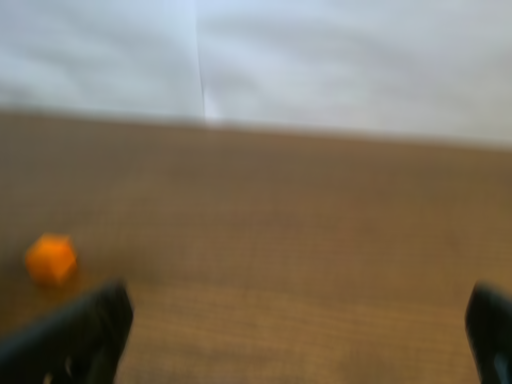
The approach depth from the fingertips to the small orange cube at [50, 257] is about 172 millimetres.
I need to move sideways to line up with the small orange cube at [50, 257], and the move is 226 millimetres to the left.
